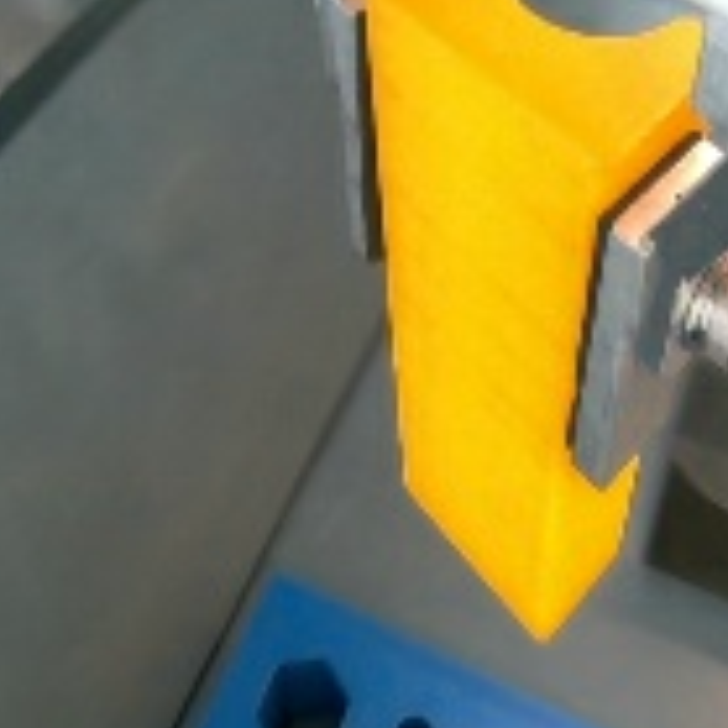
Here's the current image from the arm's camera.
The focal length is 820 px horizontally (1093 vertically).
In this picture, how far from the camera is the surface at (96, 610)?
41.8 centimetres
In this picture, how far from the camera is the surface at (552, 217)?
11.7 centimetres
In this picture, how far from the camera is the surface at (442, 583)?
47.5 centimetres
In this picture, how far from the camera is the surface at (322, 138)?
56.9 centimetres
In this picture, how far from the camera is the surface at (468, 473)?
17.1 centimetres
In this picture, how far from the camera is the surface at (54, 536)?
41.2 centimetres
